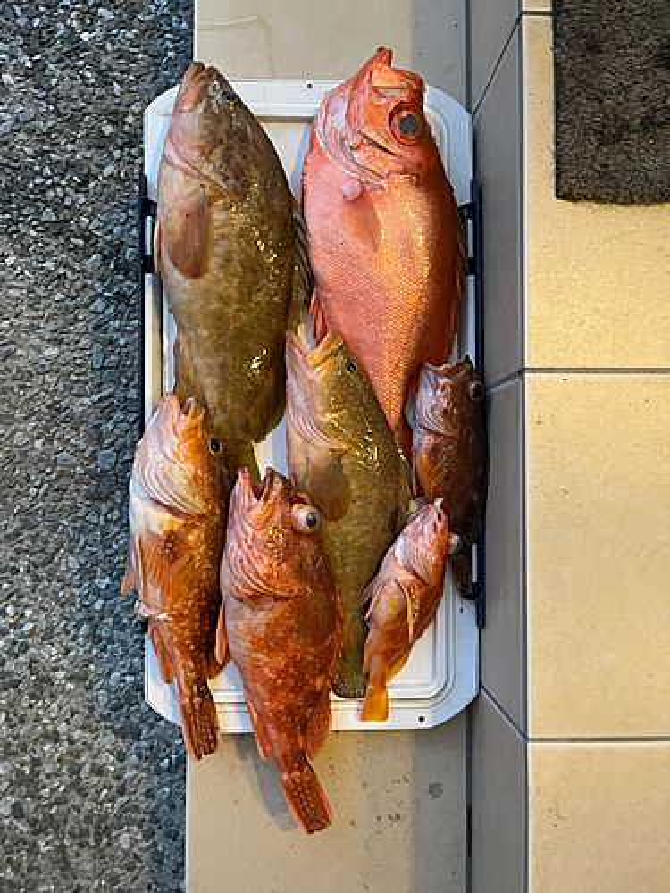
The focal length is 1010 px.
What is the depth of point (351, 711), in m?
0.853
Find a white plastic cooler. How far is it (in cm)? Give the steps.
Pixel: (454, 622)
Edge pixels: (277, 81), (368, 729)
Apparent size = sqrt((368 - 277)**2 + (729 - 81)**2) = 654 px
Physical size ~ 56.0 cm
Distance = focal length * physical size / apparent size = 1010 * 56.0 / 654 = 86.5 cm
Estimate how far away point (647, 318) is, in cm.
76.2
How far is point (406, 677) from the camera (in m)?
0.861
